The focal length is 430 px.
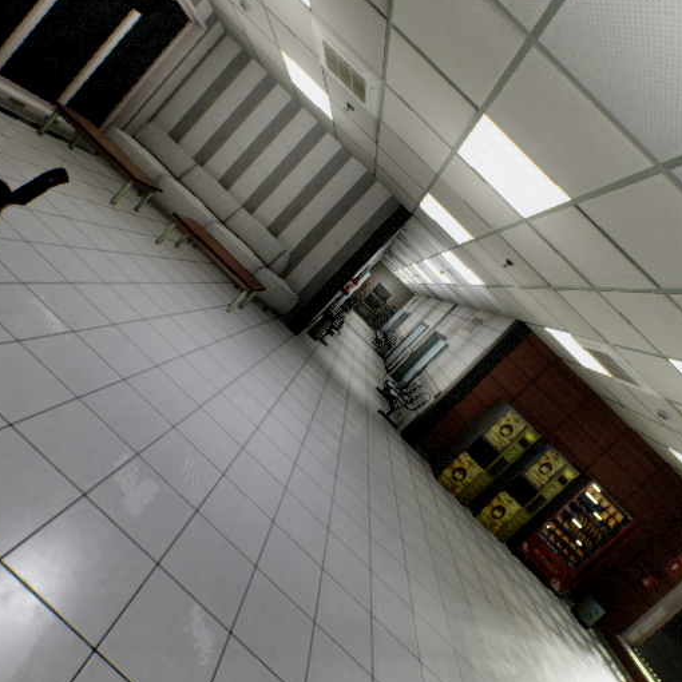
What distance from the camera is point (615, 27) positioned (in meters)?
1.80

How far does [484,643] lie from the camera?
438 cm

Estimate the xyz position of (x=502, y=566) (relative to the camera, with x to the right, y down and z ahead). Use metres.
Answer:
(2.57, 3.55, 7.03)

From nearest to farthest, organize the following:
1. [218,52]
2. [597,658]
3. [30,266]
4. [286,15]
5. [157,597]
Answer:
[157,597] → [30,266] → [286,15] → [597,658] → [218,52]

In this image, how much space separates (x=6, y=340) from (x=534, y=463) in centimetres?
798

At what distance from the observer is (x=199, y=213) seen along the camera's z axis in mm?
7555

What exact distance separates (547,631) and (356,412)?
405 cm

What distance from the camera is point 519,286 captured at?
6479 mm

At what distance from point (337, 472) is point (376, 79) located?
4.17m

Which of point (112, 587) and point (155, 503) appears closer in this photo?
point (112, 587)

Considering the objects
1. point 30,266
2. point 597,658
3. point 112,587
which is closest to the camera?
point 112,587

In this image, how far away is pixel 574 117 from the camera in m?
2.46

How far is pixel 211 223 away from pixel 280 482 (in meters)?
5.38

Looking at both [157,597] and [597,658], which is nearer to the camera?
[157,597]

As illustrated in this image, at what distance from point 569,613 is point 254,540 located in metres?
7.81

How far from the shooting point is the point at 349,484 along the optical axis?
484cm

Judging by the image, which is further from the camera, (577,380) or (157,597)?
(577,380)

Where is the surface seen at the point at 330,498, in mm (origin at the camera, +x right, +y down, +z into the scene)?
(-94, 1500, 4237)

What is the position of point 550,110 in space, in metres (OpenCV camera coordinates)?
(1.31, -1.45, 2.58)

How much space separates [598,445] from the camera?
8.59 meters

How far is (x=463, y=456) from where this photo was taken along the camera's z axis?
8.01m

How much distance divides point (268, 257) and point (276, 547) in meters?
6.09

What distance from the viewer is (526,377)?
8476 mm
